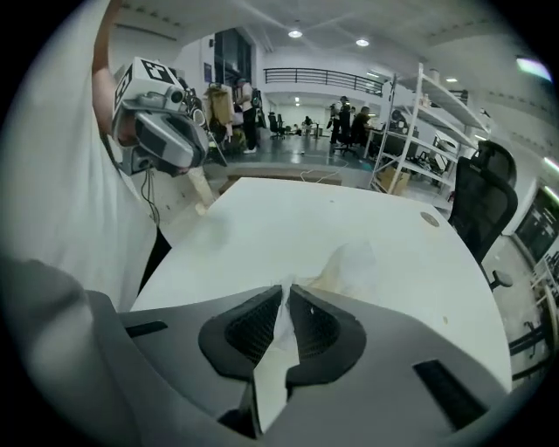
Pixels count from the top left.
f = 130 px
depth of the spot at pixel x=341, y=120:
2.43 m.
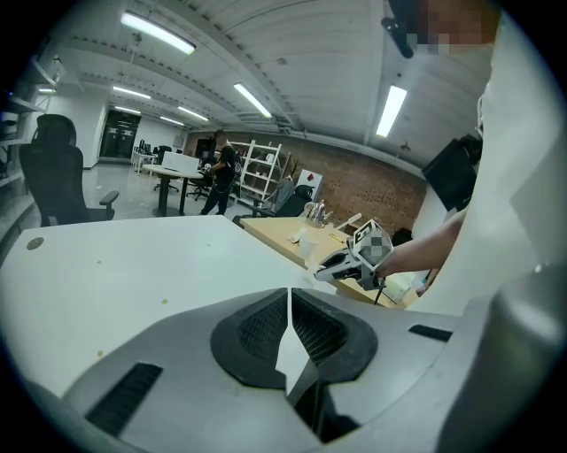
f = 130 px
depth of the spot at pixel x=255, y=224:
0.70 m.
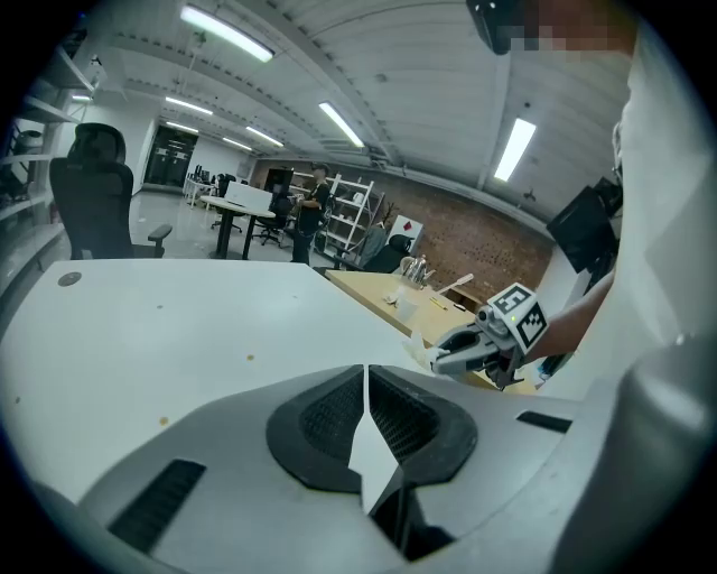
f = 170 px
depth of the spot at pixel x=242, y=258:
2.10 m.
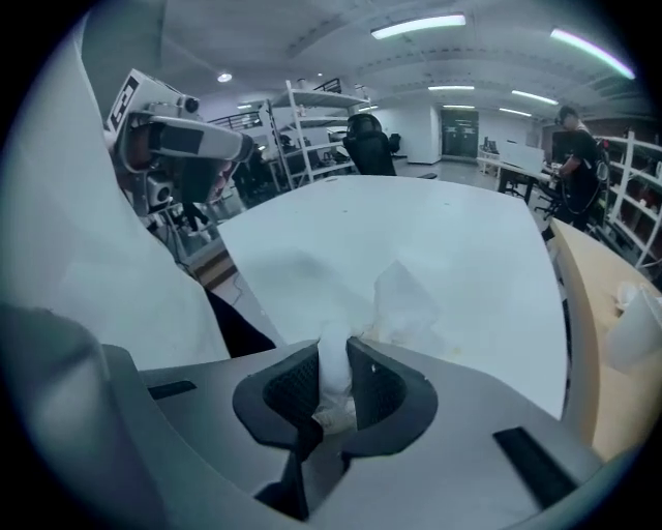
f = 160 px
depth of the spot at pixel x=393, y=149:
5.04 m.
